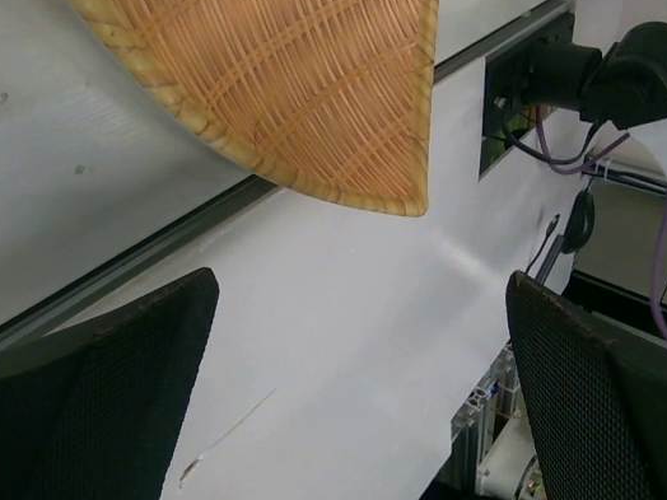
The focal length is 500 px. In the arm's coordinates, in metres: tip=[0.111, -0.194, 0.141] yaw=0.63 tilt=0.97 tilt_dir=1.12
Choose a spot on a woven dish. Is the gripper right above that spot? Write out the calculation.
Woven dish: at (278, 27)
Spot straight below the gripper: (127, 169)
Error right in the picture ≈ 0.087 m
Error up in the picture ≈ 0.053 m
Picture right, in the arm's axes = (cos(yaw), sin(yaw)) = (cos(0.63), sin(0.63)) = (0.808, 0.589)
Picture up, in the arm's axes = (-sin(yaw), cos(yaw)) = (-0.589, 0.808)
Move = error right * picture right + error up * picture up = 0.087 * (0.808, 0.589) + 0.053 * (-0.589, 0.808) = (0.039, 0.094) m
New position = tip + move = (0.111, -0.194) + (0.039, 0.094) = (0.150, -0.100) m
Distance to move = sqrt(0.039^2 + 0.094^2) = 0.102 m
Lined up (within 0.02 m)? 0.102 >= 0.02, so no
